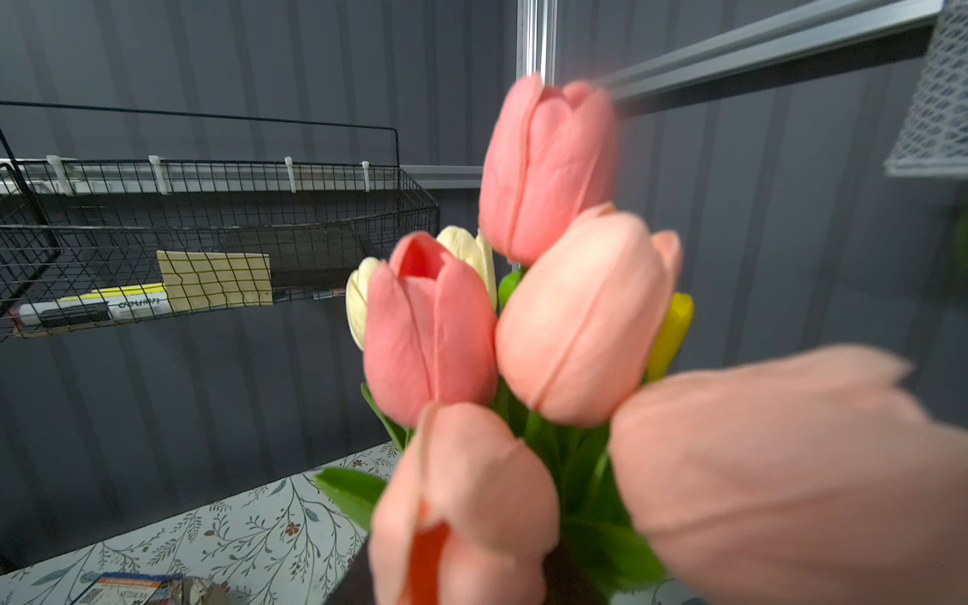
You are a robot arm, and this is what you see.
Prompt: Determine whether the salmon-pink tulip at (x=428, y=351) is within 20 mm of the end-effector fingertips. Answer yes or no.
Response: no

